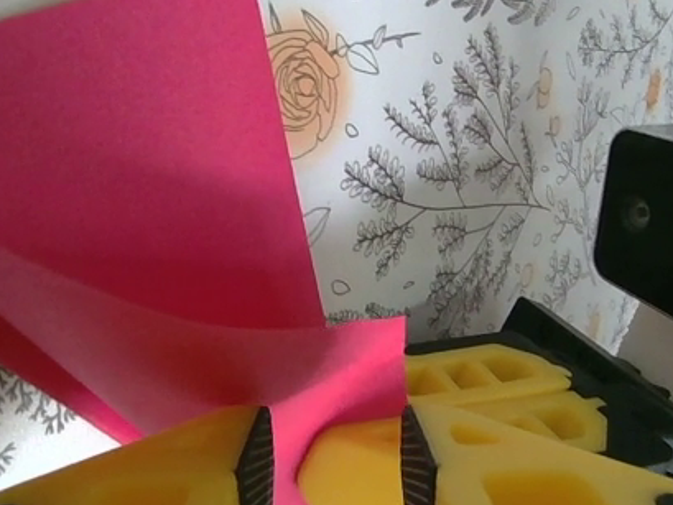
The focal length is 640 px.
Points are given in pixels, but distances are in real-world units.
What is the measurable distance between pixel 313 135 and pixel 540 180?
12.2 cm

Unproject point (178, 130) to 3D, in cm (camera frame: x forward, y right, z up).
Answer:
(10.4, -2.6, 2.0)

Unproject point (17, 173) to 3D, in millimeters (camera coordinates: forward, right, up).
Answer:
(86, -44, 11)

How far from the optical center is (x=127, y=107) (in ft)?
0.315

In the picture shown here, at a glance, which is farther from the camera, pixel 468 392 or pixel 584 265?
pixel 584 265

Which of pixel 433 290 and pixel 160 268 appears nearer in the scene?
pixel 160 268

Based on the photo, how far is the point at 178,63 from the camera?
0.331 feet

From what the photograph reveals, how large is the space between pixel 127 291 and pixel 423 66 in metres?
0.095

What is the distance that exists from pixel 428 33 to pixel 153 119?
86mm

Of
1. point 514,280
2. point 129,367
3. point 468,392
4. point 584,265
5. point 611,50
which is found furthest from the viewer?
point 584,265

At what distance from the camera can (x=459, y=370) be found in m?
0.154

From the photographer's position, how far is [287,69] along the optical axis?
0.125 meters

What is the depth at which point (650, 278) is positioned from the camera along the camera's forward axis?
6.21 inches

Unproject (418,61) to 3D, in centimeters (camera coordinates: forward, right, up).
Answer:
(15.7, 2.1, 4.8)

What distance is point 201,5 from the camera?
102 mm

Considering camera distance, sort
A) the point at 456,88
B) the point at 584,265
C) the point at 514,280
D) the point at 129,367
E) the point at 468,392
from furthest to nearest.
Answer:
the point at 584,265
the point at 514,280
the point at 456,88
the point at 468,392
the point at 129,367

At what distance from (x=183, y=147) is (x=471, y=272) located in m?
0.121

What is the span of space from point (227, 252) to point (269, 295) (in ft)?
0.052

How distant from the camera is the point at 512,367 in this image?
15.5cm

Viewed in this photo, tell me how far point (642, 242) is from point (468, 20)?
73 mm

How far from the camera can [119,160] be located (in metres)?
0.097

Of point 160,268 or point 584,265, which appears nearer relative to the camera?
point 160,268

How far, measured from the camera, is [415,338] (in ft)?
0.607
